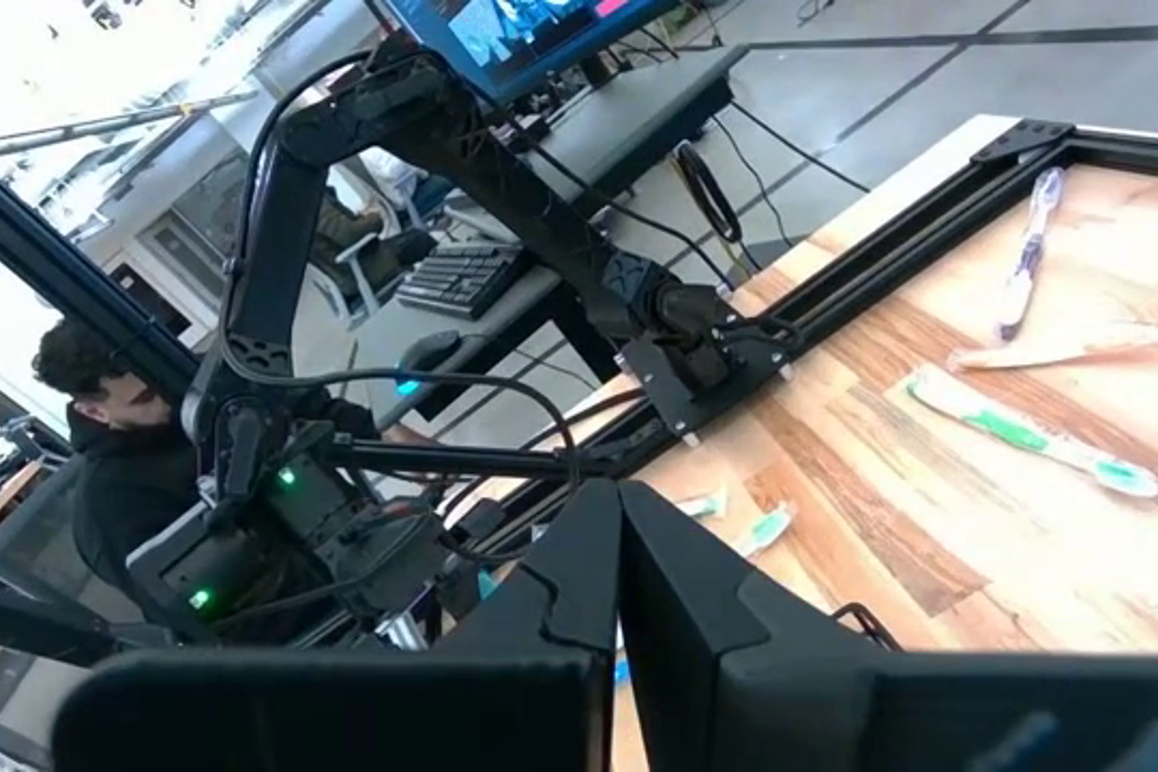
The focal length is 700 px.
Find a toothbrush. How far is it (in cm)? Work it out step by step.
Position in the image: (946, 395)
Opposite edges: (911, 377), (1157, 495)
Size in the image = sqrt((1157 - 911)**2 + (495 - 377)**2) = 273 px
Real size ~ 18.2 cm
Depth = focal length * real size / size in the image = 700 * 18.2 / 273 = 46.7 cm
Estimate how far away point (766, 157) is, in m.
3.196
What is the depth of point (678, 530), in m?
0.085
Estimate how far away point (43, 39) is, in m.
3.858
